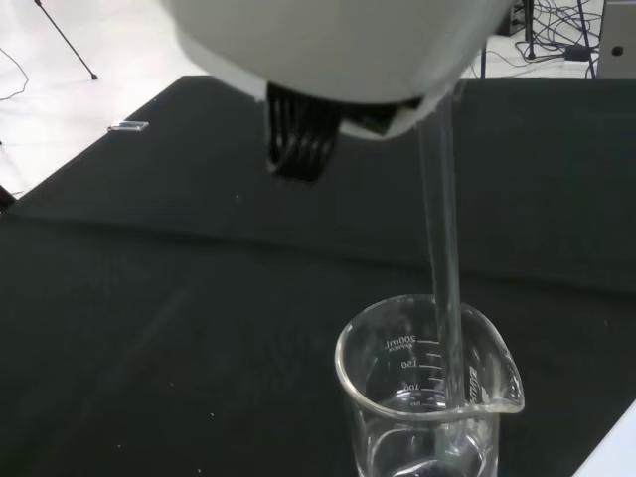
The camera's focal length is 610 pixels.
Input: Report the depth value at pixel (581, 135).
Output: 55.5cm.
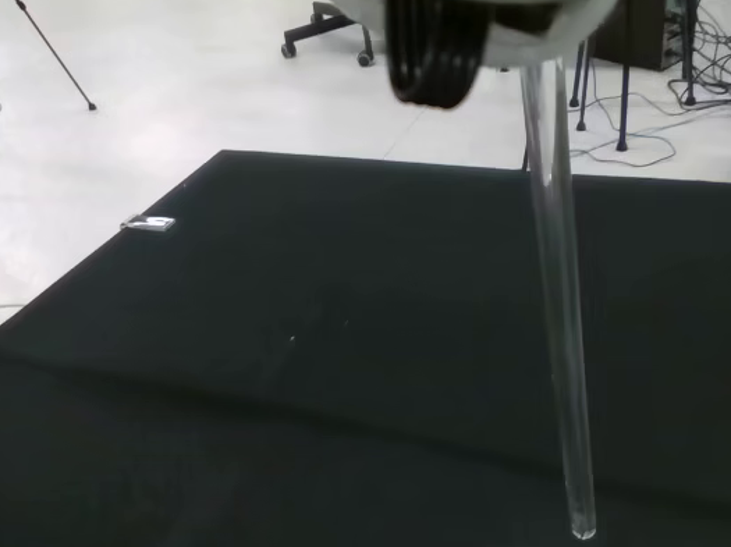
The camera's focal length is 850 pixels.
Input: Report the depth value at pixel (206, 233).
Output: 72.7cm.
